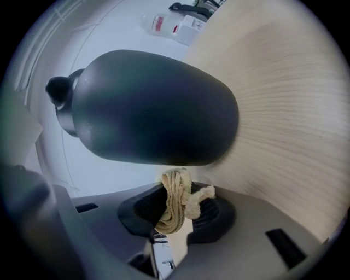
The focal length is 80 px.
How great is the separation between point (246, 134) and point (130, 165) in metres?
1.154

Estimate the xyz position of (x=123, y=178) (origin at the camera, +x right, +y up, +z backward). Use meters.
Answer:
(-0.706, -0.517, -0.950)

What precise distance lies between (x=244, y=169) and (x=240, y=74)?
0.427 feet

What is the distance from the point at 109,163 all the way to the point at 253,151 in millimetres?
1265

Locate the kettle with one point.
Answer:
(153,109)

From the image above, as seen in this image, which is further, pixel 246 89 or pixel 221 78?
pixel 221 78

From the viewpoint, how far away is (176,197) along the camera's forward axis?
8.7 centimetres

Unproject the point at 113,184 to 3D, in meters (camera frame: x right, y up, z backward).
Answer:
(-0.883, -0.611, -0.909)

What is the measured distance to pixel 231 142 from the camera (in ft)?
0.316

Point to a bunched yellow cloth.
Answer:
(176, 199)

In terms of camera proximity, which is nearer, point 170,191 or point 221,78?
point 170,191

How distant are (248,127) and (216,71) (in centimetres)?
13.7

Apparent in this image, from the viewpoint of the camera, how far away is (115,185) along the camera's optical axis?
92.1 cm

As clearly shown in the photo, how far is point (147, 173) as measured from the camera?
104.5 cm

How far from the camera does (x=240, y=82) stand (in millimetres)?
86

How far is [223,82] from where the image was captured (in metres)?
0.116

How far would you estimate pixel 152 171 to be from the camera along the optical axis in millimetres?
1063

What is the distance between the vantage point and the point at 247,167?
0.240 ft
